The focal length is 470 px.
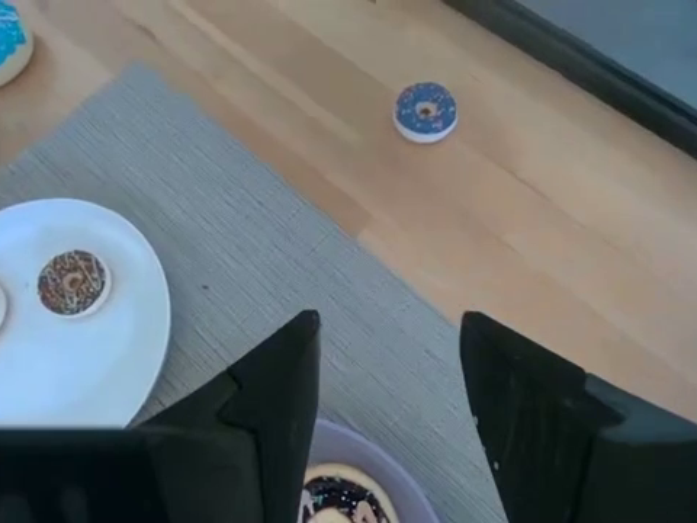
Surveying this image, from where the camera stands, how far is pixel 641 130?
0.349 m

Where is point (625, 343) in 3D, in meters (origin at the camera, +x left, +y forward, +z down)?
(-0.181, 0.301, 0.054)

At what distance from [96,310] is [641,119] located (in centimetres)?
42.6

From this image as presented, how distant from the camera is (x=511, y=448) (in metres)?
0.082

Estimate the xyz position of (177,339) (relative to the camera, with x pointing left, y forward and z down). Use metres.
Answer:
(0.119, 0.328, 0.054)

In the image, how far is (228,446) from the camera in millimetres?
51

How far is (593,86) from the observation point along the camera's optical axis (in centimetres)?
36.2

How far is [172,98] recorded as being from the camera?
39.5 cm

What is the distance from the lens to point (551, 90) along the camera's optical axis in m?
0.367

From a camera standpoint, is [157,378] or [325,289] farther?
[325,289]

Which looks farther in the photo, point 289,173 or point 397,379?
point 289,173

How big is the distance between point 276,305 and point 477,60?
0.256 metres

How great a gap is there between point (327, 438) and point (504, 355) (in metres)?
0.220

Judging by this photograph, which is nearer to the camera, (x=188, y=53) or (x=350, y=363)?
(x=350, y=363)

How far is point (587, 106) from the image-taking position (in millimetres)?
359

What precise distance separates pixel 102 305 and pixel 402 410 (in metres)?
0.223

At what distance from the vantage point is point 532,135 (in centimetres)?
35.6

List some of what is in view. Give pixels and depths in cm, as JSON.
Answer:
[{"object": "white plate", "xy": [106, 362], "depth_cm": 32.2}]
